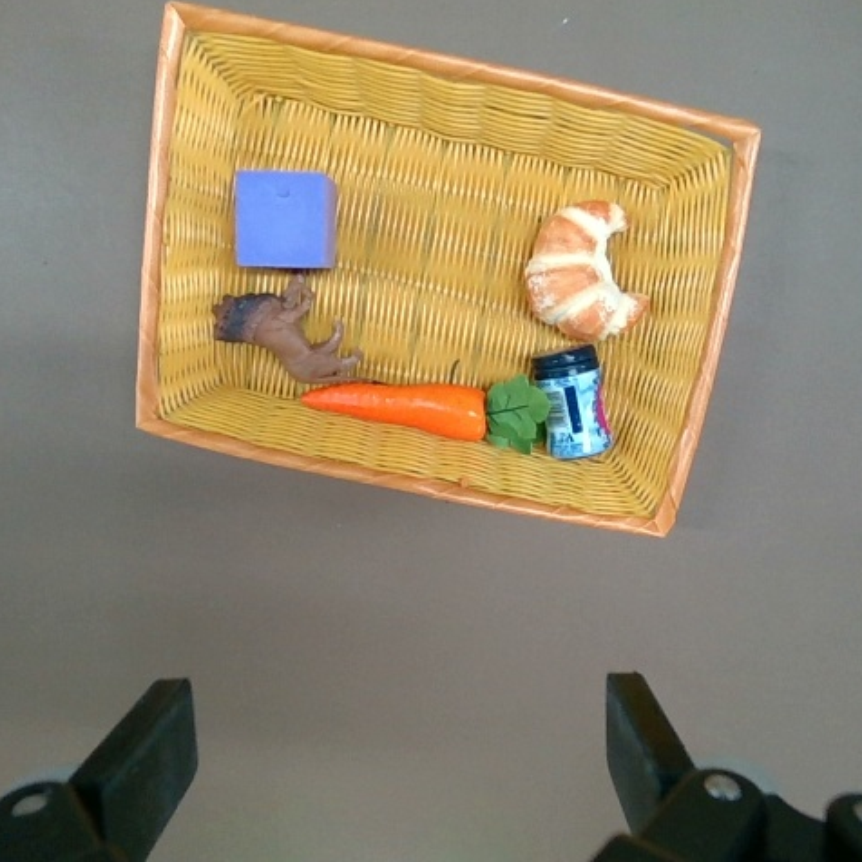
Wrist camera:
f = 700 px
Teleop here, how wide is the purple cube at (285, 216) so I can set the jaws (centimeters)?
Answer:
6.5 cm
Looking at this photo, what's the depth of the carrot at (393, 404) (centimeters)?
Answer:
52.1 cm
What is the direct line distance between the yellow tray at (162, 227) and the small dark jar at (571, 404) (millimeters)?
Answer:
304 mm
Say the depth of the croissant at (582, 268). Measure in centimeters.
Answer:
48.3 cm
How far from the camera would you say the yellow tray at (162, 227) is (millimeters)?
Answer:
464 mm
